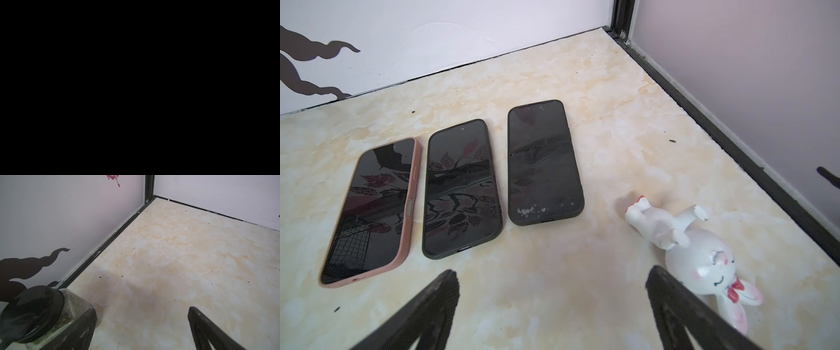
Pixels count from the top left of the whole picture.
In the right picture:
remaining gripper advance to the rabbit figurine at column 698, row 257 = 0.028m
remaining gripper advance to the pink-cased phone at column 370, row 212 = 0.099m
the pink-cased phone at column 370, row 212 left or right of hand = Left
